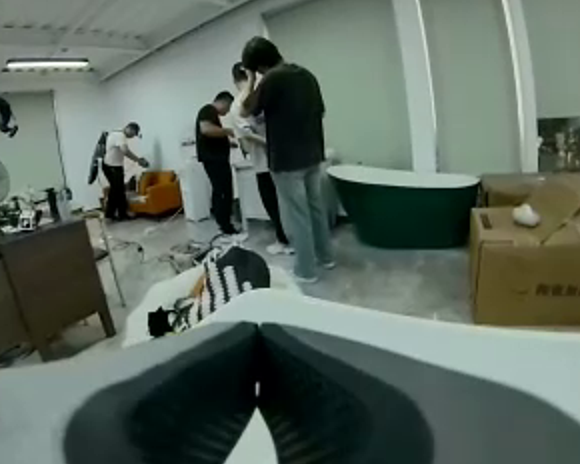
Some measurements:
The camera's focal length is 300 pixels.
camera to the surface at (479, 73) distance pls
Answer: roughly 2.35 metres
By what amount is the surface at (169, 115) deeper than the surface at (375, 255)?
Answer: roughly 1.77 metres
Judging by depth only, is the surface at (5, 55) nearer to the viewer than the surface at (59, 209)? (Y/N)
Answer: N
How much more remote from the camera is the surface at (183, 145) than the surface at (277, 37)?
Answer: roughly 0.73 metres
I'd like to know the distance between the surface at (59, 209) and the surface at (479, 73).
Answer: roughly 3.50 metres
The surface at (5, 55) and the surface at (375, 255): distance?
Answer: roughly 5.63 metres
